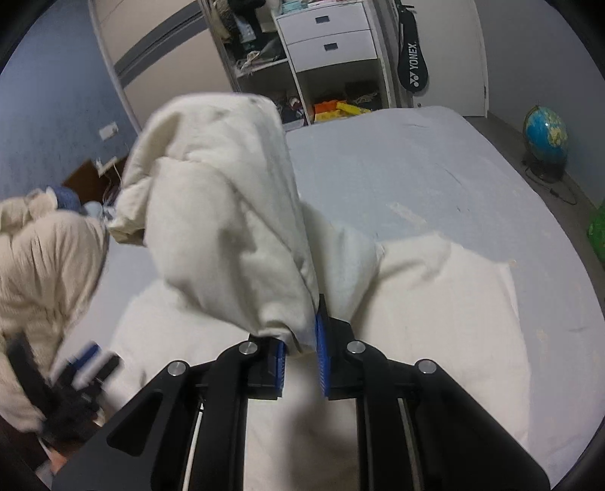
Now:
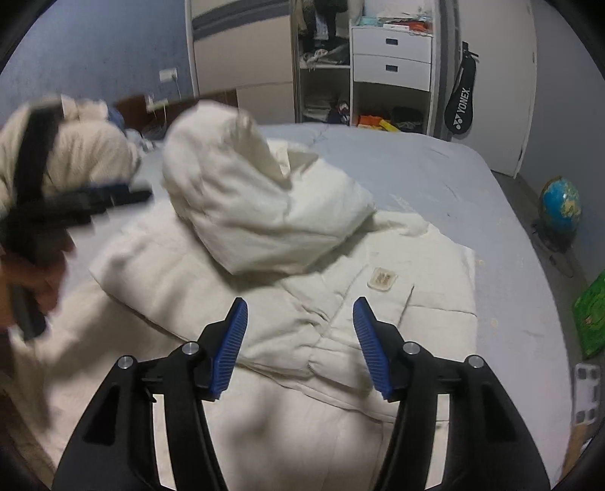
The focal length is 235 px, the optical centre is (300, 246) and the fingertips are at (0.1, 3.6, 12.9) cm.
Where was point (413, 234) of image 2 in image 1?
[436, 269]
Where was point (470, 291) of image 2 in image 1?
[518, 331]
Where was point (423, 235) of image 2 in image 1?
[447, 264]
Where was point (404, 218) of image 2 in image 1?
[418, 248]
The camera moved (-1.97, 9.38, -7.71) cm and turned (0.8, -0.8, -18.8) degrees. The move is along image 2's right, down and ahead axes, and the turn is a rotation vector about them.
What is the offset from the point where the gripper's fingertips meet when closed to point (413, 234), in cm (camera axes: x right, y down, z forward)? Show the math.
In image 1: (436, 269)
Lens distortion: too large to triangulate
Depth by eye ~ 29.2 cm
Right of the camera ~ 15.2 cm
Down from the camera ~ -1.6 cm
Offset = (right, down, depth) - fingertips = (15.2, -1.6, 29.2) - (0.1, 3.6, 12.9) = (15.1, -5.2, 16.3) cm
If I closed now, would that point be between the fingertips? no
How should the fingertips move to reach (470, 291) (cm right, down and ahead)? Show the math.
In image 1: (518, 331)
Lens distortion: too large to triangulate
Depth by eye ~ 20.3 cm
Right of the camera ~ 18.4 cm
Down from the camera ~ 4.9 cm
Offset = (right, down, depth) - fingertips = (18.4, 4.9, 20.3) - (0.1, 3.6, 12.9) = (18.3, 1.3, 7.4) cm
If I closed now, would that point be between the fingertips? no
